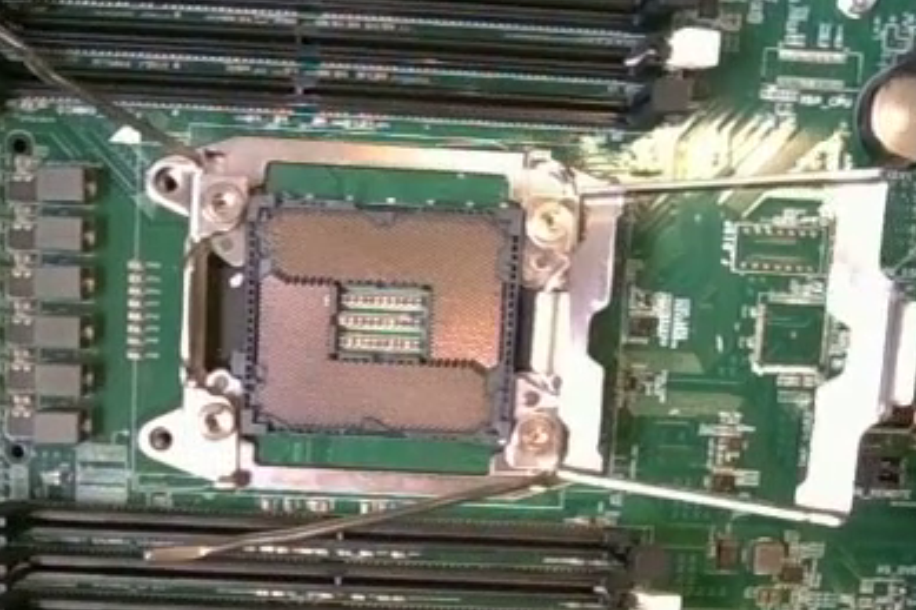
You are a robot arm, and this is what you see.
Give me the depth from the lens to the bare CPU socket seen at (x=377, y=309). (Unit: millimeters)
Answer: I'd estimate 204mm.
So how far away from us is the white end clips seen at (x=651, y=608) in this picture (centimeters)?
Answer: That's 19.6cm.
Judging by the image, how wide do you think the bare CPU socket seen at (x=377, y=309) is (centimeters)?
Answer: Probably around 5.9cm.
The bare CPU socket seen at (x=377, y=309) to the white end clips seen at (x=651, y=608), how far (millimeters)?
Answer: They're about 87mm apart.
